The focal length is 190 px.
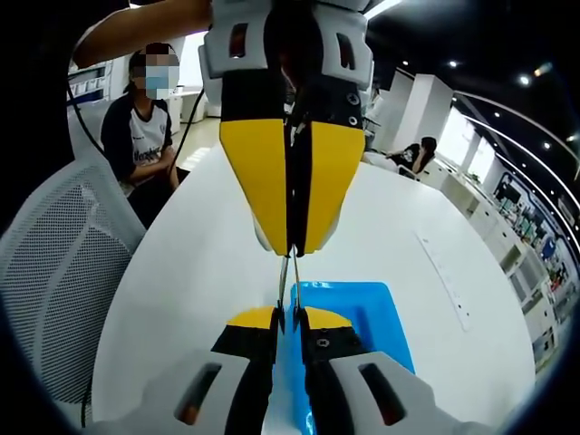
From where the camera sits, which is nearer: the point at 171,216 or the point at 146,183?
the point at 171,216

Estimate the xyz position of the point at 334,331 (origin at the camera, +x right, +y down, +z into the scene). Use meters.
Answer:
(0.020, 0.050, 0.075)

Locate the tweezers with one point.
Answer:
(283, 285)

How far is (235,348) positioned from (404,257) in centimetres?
37.6

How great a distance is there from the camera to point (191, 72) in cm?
304.1

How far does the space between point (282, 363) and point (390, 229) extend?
0.366 m

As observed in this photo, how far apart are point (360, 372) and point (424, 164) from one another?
238.5cm

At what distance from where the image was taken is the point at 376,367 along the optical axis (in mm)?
49

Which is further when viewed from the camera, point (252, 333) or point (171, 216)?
point (171, 216)

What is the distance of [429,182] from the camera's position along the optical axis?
2.634 m

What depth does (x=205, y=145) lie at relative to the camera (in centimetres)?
252.0

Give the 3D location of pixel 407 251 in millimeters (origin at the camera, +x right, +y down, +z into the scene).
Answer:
(250, 65, 358)

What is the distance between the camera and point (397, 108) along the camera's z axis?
3425 mm

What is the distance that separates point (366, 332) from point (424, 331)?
119 mm

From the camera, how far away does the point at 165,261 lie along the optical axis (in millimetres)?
218

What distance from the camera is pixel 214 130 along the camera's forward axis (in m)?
3.237

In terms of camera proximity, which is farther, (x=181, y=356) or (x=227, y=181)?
(x=227, y=181)

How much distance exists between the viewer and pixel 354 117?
0.197 feet
